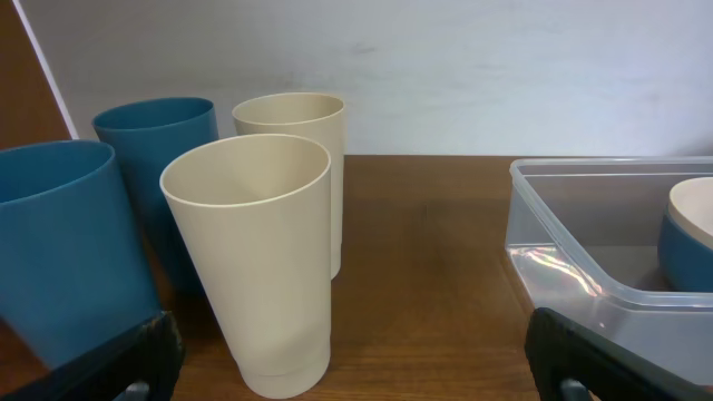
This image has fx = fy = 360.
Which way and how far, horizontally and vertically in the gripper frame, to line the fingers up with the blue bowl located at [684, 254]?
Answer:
0.27 meters right; 0.10 meters down
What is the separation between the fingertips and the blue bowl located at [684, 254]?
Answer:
0.34 meters
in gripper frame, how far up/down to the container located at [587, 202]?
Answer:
0.09 meters down
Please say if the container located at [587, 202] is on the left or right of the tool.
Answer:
Right
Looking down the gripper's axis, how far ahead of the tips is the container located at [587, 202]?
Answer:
0.26 meters
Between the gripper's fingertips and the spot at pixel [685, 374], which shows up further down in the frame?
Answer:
The spot at pixel [685, 374]
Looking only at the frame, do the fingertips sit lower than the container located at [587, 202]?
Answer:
Yes
